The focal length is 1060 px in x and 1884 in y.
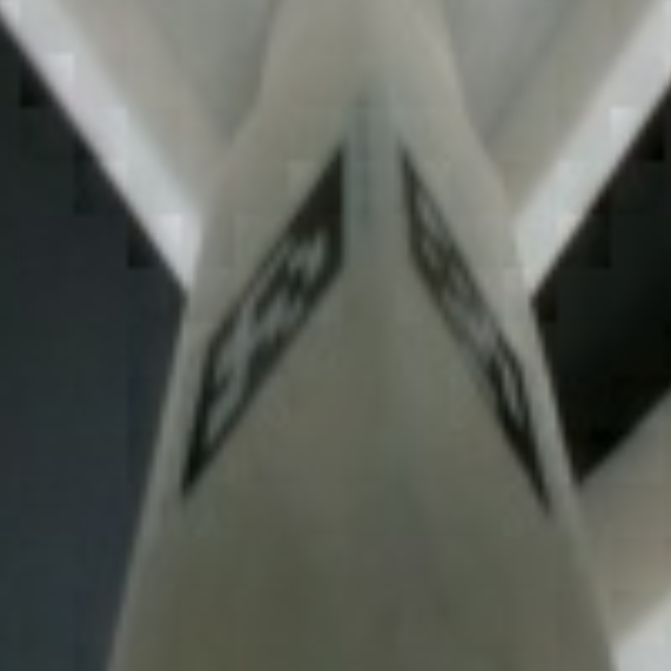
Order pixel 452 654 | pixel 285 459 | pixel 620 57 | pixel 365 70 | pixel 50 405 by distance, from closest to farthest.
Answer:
pixel 452 654 → pixel 285 459 → pixel 365 70 → pixel 620 57 → pixel 50 405

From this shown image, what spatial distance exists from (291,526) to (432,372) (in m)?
0.014

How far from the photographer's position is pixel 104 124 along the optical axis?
0.154 m

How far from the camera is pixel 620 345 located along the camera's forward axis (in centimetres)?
19.3

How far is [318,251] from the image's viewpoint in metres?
0.101

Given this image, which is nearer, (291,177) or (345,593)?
(345,593)

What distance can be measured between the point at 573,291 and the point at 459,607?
129 millimetres

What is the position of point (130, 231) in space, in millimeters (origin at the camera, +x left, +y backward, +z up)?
(37, -189, 10)

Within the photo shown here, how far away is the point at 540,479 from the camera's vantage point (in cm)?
10.0

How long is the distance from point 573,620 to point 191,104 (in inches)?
4.24

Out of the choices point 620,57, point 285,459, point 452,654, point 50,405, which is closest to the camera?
point 452,654

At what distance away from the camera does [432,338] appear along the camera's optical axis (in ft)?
0.290

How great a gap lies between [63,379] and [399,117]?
0.329 ft

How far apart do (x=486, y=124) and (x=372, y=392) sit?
0.351 ft

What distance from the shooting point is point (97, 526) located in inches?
8.02

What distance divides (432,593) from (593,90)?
10.0 centimetres

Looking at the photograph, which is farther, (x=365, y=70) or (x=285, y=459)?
(x=365, y=70)

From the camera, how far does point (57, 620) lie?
0.684 feet

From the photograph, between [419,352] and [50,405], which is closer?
[419,352]

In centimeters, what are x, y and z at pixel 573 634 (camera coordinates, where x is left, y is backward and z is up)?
(-1.9, -8.6, -1.3)

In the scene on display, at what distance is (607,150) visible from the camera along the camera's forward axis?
6.05 inches

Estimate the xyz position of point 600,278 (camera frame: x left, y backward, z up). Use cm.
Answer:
(-4.8, -19.0, 0.6)

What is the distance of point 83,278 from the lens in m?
0.192
